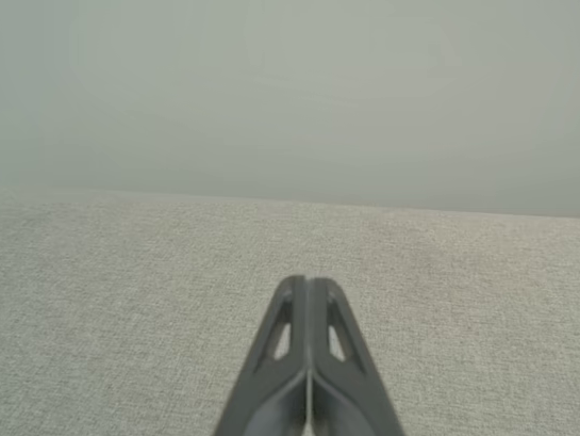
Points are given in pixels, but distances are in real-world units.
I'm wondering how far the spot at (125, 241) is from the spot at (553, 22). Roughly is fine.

43 cm

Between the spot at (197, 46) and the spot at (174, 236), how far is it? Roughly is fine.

30 cm

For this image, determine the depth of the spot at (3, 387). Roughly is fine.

26 cm

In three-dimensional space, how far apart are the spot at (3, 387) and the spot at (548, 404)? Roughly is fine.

27 cm

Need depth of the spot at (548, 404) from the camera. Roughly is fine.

25 cm

